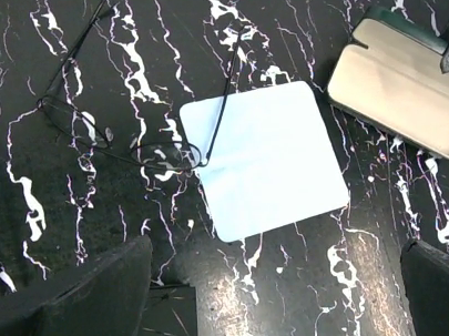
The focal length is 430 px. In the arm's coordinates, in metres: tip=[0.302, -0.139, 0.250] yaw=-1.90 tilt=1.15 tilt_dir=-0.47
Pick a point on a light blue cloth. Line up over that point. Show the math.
Light blue cloth: pixel (270, 159)
Spot straight below the gripper: (190, 282)
Gap right in the image ≈ 0.067 m
Gap up in the image ≈ 0.118 m
Image right, in the arm's axes = (cos(yaw), sin(yaw)) = (cos(-1.90), sin(-1.90)) = (-0.323, -0.946)
Image up, in the arm's axes = (-sin(yaw), cos(yaw)) = (0.946, -0.323)
Move = gap right * image right + gap up * image up = 0.067 * (-0.323, -0.946) + 0.118 * (0.946, -0.323) = (0.090, -0.101) m
New position = tip + move = (0.302, -0.139) + (0.090, -0.101) = (0.392, -0.240) m
Length of the move = sqrt(0.090^2 + (-0.101)^2) = 0.135 m
Lined up before the move (within 0.02 m)? 0.135 >= 0.02, so no
